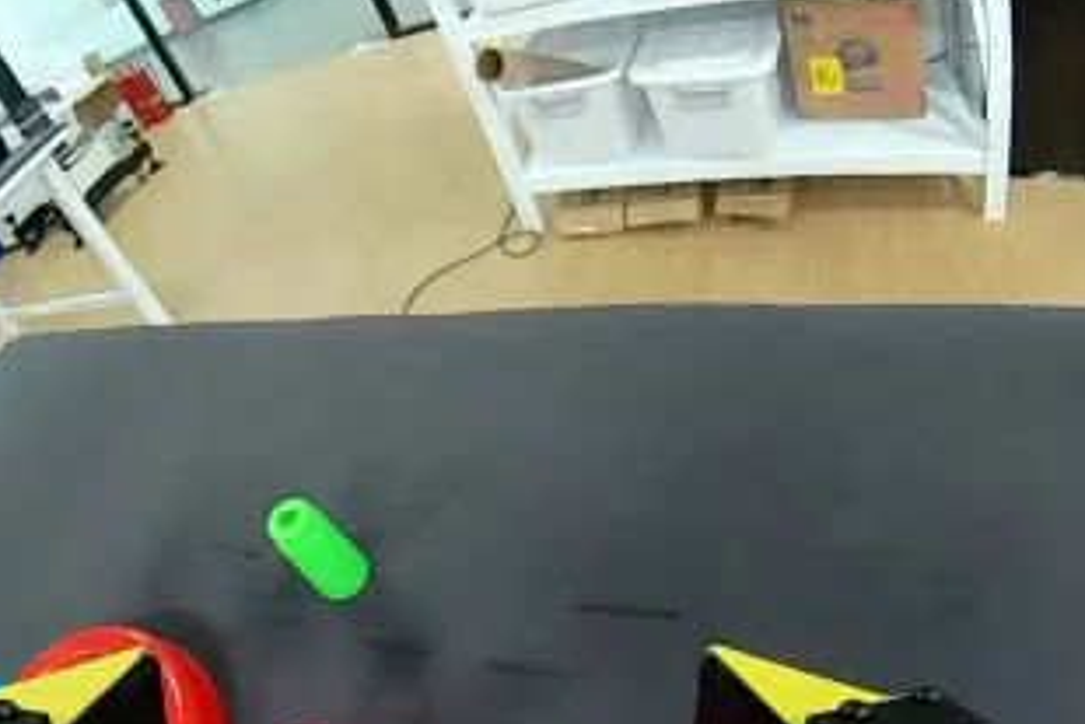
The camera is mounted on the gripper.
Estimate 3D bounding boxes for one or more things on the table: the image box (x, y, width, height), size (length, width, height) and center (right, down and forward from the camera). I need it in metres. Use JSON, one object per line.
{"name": "green cylinder", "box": [266, 497, 105, 105], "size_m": [0.028, 0.027, 0.051], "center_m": [-0.100, 0.089, 0.324]}

